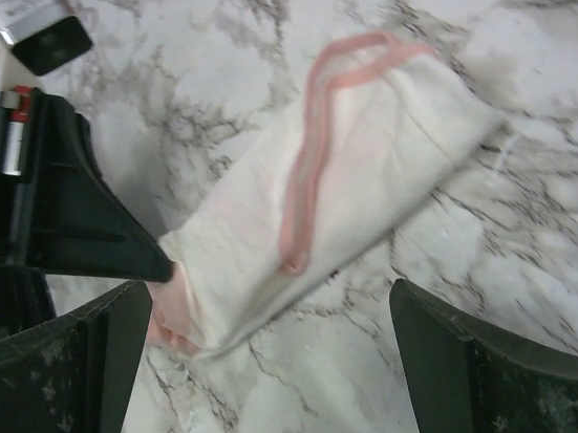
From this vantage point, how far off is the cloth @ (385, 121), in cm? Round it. ~20 cm
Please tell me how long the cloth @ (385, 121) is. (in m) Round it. ~0.22 m
